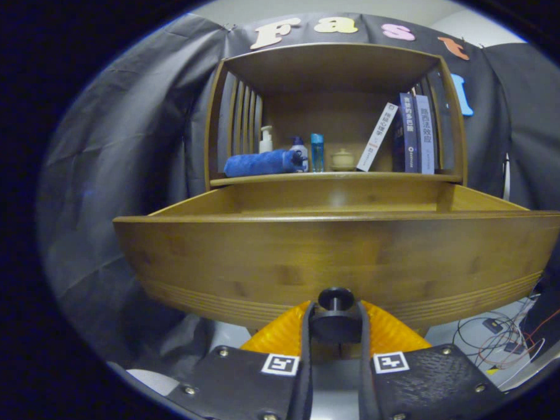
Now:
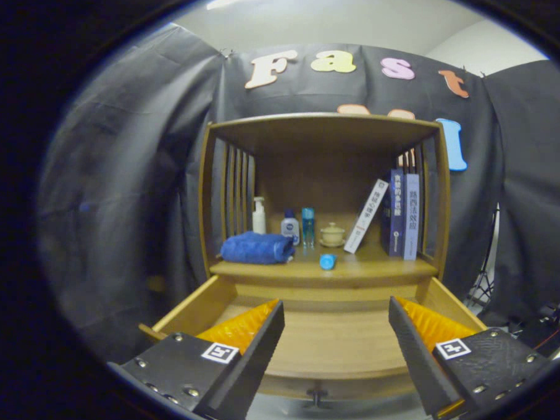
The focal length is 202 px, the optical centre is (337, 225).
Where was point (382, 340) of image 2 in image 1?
hidden
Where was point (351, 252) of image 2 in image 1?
[364, 170]
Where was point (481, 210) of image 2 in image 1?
[491, 157]
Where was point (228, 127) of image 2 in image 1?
[239, 59]
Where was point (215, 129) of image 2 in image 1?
[226, 62]
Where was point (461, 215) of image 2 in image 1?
[472, 158]
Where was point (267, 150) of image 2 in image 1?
[274, 88]
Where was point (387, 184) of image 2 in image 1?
[397, 107]
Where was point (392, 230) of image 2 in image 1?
[407, 145]
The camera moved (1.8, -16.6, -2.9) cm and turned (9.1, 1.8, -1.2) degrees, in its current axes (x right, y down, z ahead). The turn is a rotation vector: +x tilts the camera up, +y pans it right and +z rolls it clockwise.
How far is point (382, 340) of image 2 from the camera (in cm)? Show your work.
In image 1: hidden, so can't triangulate
Estimated depth: about 32.8 cm
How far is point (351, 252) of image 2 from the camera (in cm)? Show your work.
In image 1: (364, 170)
Lens distortion: too large to triangulate
Estimated depth: about 57.8 cm
